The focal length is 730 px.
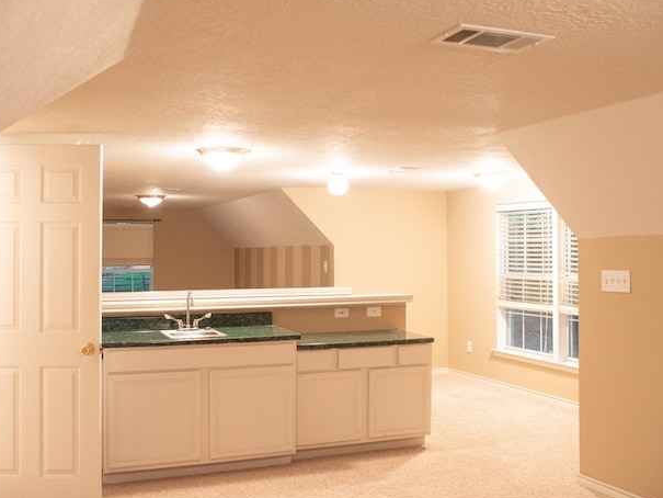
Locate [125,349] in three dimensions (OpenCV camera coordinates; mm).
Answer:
(-1201, 584, 4235)

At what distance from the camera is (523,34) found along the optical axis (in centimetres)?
237

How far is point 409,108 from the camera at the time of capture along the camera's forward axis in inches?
141

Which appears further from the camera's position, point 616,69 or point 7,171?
point 7,171

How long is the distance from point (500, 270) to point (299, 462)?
11.1 feet

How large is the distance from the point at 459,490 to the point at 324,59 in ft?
8.76

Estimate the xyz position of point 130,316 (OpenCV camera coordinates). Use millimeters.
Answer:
(-1333, 448, 4829)

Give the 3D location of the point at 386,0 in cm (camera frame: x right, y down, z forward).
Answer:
(16, -70, 206)

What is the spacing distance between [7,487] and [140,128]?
204cm

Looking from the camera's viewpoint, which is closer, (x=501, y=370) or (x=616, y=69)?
(x=616, y=69)

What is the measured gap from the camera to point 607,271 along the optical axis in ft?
13.5

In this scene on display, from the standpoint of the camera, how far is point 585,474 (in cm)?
426

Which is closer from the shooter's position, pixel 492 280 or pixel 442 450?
pixel 442 450

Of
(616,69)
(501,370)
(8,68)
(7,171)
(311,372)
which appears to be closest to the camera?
(8,68)

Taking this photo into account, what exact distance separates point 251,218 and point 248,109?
5.77 metres

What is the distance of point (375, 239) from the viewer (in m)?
7.86

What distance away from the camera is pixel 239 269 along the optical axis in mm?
11138

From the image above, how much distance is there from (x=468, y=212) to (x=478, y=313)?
108 cm

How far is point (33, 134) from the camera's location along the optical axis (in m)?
4.14

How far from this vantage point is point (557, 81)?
3053 millimetres

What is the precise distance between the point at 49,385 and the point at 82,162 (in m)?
1.17

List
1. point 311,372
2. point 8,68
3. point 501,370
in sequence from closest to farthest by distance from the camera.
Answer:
point 8,68
point 311,372
point 501,370

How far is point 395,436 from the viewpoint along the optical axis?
16.3 ft
